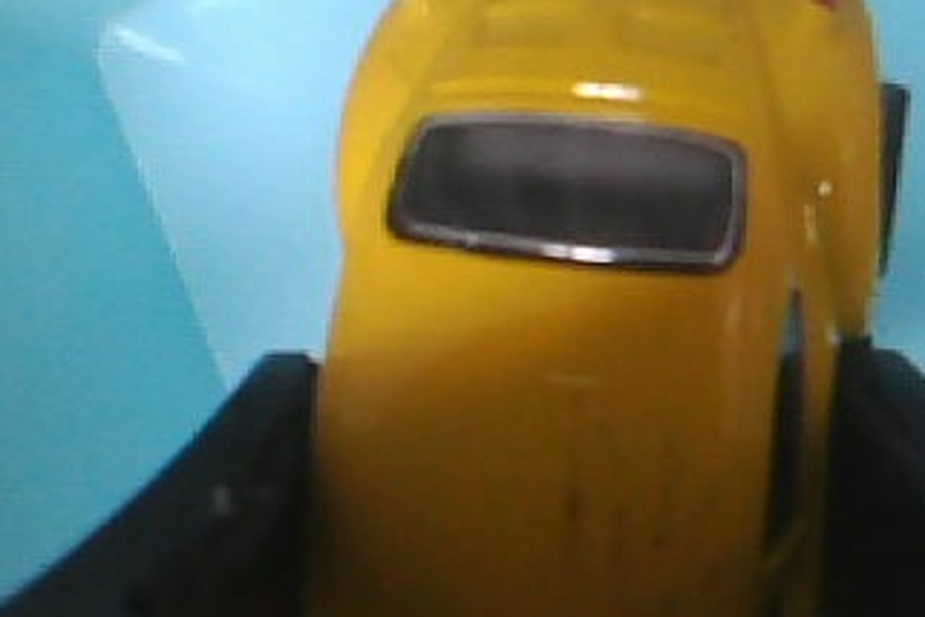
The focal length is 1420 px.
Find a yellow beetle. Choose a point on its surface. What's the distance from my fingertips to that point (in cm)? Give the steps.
Where the fingertips would meet: at (573, 528), depth ≈ 11.6 cm
Yellow beetle: at (612, 131), depth ≈ 10.4 cm
Forward = object depth − fingertip depth = 10.4 − 11.6 = -1.2 cm
Right of the fingertips ≈ 0.3 cm
Down from the fingertips ≈ -3.3 cm
Straight-line distance = √(forward² + right² + down²) = √((-1.2)² + 0.3² + (-3.3)²) = 3.5 cm
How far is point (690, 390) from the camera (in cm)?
9.8
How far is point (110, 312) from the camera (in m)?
0.28
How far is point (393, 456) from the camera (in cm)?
9.9
